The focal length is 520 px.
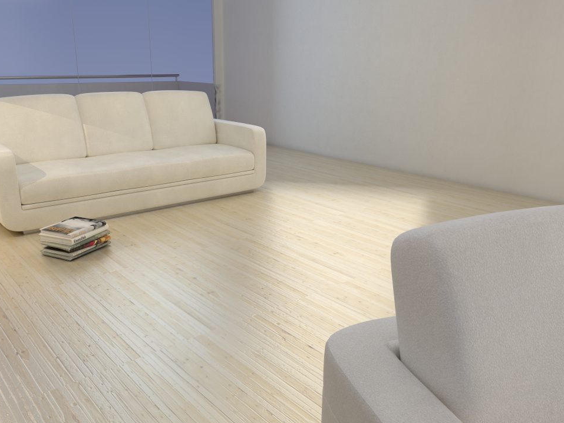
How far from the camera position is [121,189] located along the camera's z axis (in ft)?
12.5

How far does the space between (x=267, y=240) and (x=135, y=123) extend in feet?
5.73

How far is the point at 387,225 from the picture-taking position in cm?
373

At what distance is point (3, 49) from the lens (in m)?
5.87

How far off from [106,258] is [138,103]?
5.95 feet

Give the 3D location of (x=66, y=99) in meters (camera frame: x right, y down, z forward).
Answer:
(-1.68, -0.87, 4.05)

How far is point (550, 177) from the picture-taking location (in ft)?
14.5

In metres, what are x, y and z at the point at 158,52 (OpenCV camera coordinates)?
(-1.67, -2.16, 7.08)

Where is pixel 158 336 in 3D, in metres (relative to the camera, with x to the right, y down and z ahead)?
(-0.52, 0.53, 2.21)

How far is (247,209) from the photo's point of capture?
4093mm

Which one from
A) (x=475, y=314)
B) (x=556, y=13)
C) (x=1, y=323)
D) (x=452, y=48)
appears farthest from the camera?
(x=452, y=48)

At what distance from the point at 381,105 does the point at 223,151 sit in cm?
210

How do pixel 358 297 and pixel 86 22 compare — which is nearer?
pixel 358 297

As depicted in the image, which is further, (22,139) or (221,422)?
(22,139)

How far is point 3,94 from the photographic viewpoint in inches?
235

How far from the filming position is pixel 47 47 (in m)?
6.16

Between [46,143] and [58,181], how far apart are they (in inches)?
23.4

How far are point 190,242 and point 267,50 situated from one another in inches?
168

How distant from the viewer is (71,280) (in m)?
2.74

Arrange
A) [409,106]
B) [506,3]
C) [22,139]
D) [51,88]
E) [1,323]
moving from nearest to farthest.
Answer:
[1,323] → [22,139] → [506,3] → [409,106] → [51,88]

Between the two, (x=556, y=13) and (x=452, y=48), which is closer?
(x=556, y=13)

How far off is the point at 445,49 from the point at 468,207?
1656mm

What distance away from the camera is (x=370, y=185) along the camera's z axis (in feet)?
16.2
